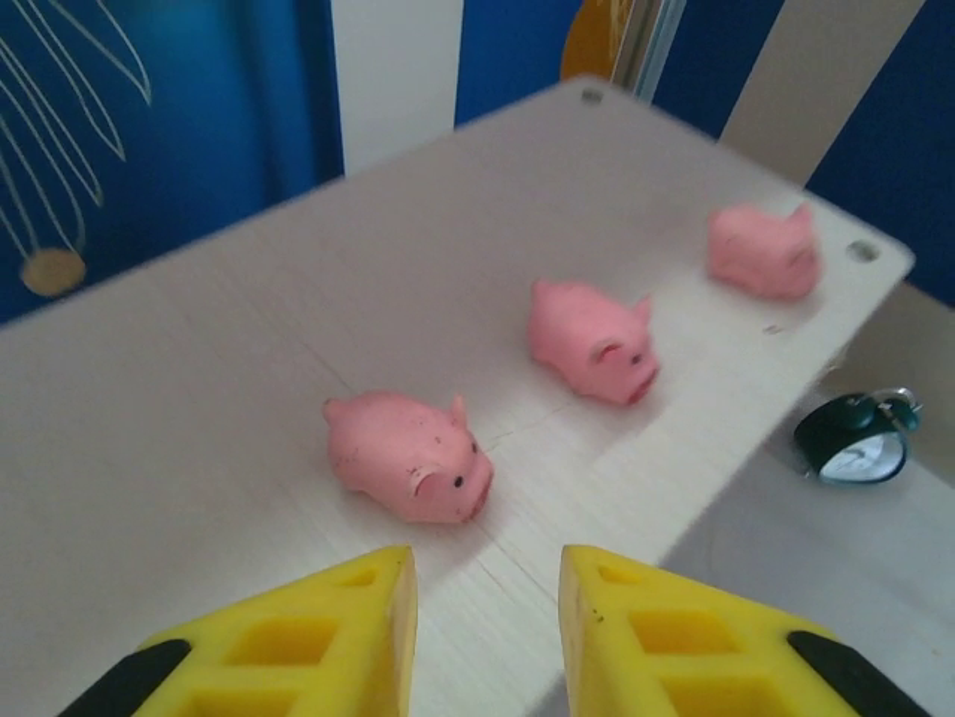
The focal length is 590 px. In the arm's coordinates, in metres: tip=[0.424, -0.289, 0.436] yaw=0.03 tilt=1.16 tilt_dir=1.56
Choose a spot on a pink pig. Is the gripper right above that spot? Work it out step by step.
Pink pig: at (406, 451)
Where the gripper would land: (460, 674)
Gap right in the image ≈ -0.017 m
Gap up in the image ≈ 0.046 m
Image right, in the arm's axes = (cos(yaw), sin(yaw)) = (cos(0.03), sin(0.03)) = (1.000, 0.030)
Image up, in the arm's axes = (-sin(yaw), cos(yaw)) = (-0.030, 1.000)
Move = gap right * image right + gap up * image up = -0.017 * (1.000, 0.030) + 0.046 * (-0.030, 1.000) = (-0.018, 0.045) m
Goal = tip + move = (0.424, -0.289) + (-0.018, 0.045) = (0.406, -0.244) m
Distance to move = sqrt((-0.018)^2 + 0.045^2) = 0.048 m
Lined up (within 0.02 m)? 0.048 >= 0.02, so no
